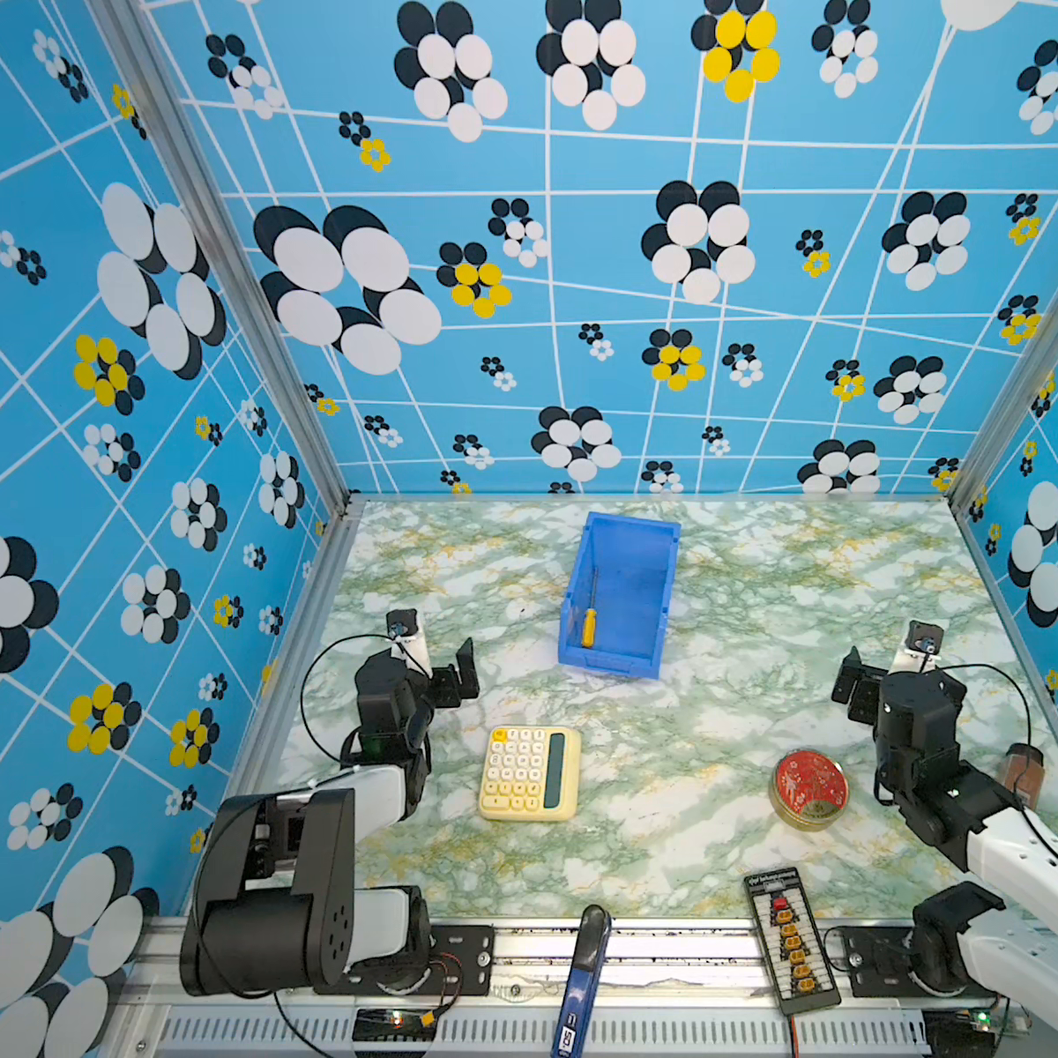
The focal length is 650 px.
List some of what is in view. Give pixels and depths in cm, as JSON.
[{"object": "blue black utility knife", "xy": [597, 922], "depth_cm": 73.2}, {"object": "yellow calculator", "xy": [534, 773], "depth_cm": 87.3}]
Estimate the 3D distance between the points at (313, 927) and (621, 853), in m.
0.475
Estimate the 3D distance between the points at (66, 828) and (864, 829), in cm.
90.8
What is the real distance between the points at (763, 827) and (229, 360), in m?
0.986
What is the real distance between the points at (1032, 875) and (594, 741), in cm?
54.0
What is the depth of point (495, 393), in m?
1.099
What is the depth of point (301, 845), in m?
0.456
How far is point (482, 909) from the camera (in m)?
0.790
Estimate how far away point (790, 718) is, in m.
0.943
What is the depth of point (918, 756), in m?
0.624
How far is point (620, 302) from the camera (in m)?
0.972
